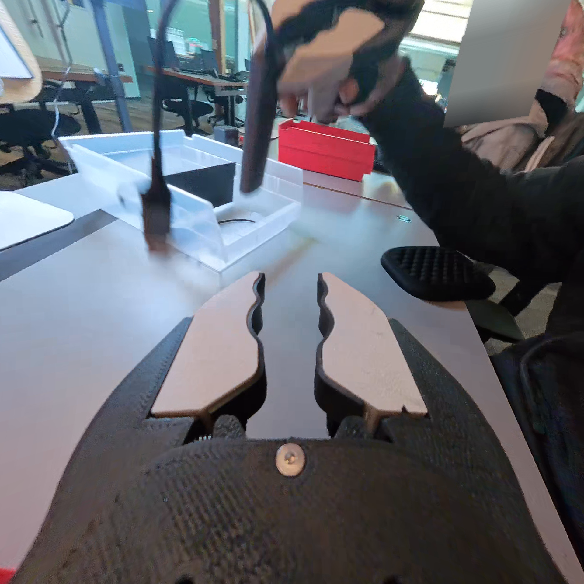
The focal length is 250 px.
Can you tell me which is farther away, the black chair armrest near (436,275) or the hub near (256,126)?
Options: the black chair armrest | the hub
the black chair armrest
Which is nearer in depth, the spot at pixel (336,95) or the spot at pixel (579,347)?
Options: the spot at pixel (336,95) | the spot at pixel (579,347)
the spot at pixel (336,95)
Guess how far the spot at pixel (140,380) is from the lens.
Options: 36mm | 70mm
70mm
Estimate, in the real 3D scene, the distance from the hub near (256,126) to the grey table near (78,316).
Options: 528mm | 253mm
253mm
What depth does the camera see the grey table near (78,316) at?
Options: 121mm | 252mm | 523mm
252mm
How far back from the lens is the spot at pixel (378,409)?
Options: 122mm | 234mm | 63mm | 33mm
63mm
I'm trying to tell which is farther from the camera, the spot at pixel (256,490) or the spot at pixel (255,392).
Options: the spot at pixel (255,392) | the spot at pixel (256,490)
the spot at pixel (255,392)
